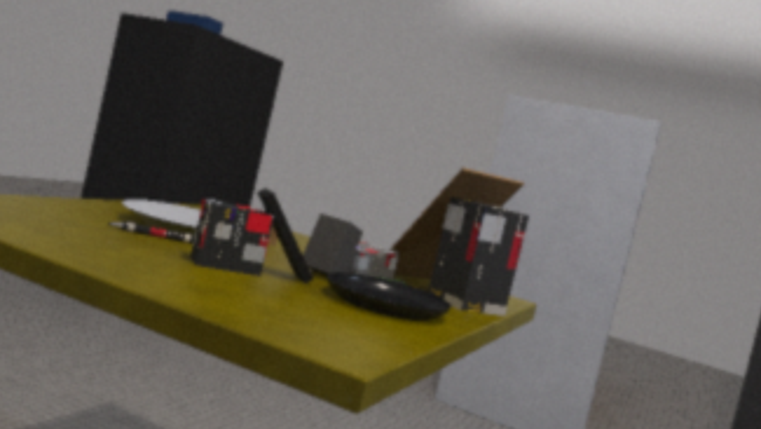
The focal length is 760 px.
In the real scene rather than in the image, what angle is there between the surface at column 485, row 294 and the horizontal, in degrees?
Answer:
90°
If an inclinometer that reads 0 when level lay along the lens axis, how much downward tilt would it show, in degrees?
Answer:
4°
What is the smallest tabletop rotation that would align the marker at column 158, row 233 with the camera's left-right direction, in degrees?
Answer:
18°
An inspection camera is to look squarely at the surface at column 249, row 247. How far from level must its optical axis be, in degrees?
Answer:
0°
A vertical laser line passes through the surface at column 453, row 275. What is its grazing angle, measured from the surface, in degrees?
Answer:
0°
